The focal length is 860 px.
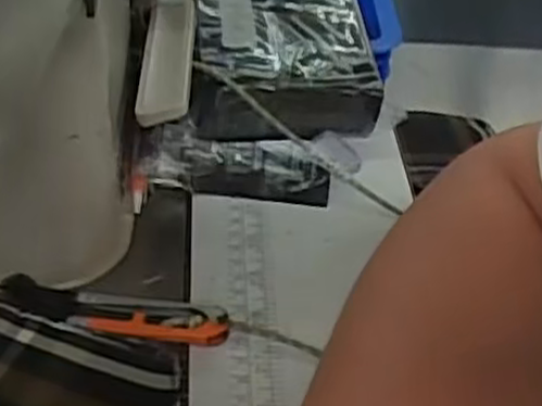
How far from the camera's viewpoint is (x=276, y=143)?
42.8 cm

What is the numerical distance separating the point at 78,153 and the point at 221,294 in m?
0.092

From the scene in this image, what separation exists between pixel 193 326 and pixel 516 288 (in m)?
0.137

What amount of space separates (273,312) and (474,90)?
81.3 centimetres

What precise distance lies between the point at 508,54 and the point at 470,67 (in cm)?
8.8

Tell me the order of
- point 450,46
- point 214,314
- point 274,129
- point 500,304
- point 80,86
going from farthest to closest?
1. point 450,46
2. point 274,129
3. point 214,314
4. point 80,86
5. point 500,304

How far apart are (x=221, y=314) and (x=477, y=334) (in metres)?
0.120

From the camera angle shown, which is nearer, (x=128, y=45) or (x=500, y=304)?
(x=500, y=304)

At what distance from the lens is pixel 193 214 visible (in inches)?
16.96

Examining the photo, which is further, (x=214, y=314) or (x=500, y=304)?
(x=214, y=314)

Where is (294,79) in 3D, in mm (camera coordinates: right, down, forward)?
(12, -60, 415)

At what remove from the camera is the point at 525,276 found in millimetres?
309

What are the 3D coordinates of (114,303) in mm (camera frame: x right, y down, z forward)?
(-68, 44, 375)

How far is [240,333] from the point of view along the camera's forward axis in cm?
37.1

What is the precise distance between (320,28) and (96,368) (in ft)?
0.692

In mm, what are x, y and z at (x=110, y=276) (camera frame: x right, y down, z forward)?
(-73, 33, 389)

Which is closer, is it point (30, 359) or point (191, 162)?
point (30, 359)

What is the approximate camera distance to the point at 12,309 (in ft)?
1.194

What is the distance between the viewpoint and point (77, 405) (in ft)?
1.101

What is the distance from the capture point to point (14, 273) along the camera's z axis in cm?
38.0

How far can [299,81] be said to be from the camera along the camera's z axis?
41.4 cm

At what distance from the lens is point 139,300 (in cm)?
38.0

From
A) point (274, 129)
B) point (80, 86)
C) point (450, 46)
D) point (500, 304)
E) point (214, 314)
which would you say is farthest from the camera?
point (450, 46)
